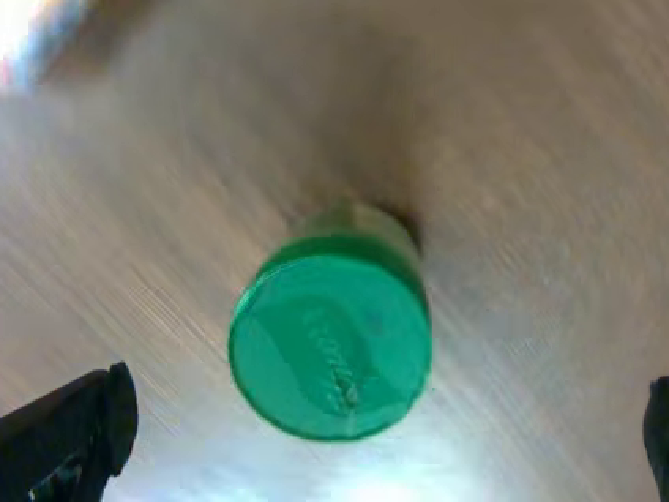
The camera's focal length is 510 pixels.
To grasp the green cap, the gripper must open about 6 centimetres.
